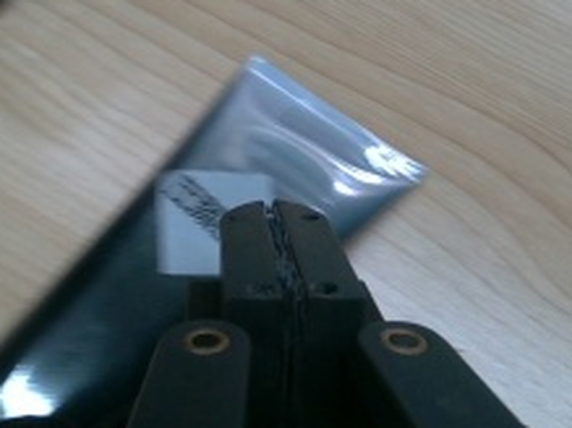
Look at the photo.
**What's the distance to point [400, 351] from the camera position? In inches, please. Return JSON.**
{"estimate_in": 2.8}

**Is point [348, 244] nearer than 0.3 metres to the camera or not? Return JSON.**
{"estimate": true}

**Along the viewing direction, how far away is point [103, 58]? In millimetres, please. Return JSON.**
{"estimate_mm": 181}

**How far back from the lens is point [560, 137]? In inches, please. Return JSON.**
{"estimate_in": 6.8}

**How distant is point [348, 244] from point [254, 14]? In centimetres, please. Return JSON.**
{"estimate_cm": 8.5}

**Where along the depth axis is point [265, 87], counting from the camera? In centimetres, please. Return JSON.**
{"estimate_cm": 17.1}

